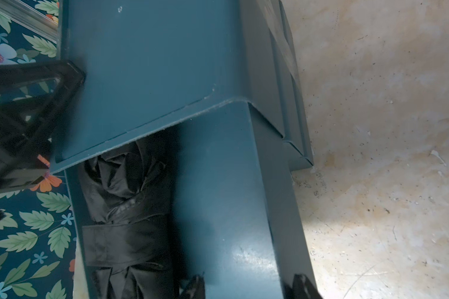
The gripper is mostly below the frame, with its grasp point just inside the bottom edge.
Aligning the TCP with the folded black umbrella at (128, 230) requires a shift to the left.
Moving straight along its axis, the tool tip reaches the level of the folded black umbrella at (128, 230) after 50 millimetres.
